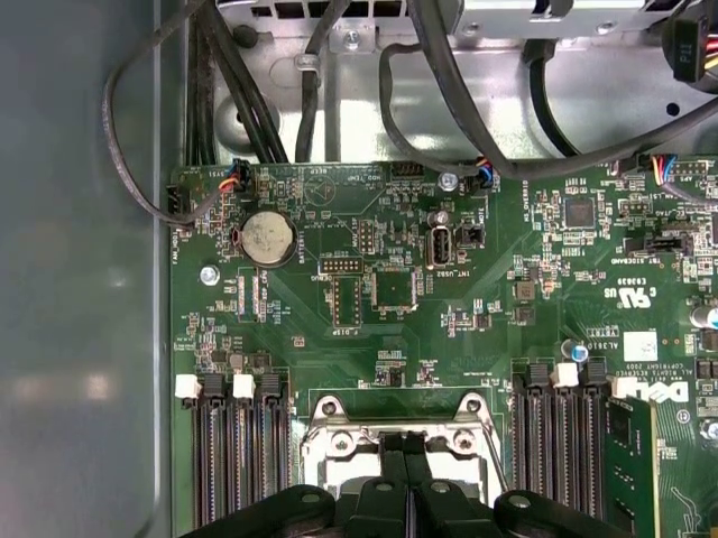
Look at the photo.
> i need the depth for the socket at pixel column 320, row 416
About 172 millimeters.
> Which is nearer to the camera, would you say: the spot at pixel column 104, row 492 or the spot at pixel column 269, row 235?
The spot at pixel column 104, row 492.
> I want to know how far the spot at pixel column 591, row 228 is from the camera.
About 174 millimeters.
